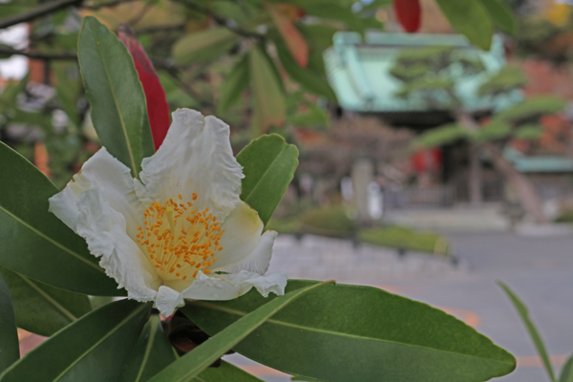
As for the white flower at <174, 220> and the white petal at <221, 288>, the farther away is the white flower.
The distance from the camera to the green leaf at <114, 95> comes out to 31.7 centimeters.
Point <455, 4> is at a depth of 45.7 centimeters.
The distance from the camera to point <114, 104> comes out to 31.6 centimeters.
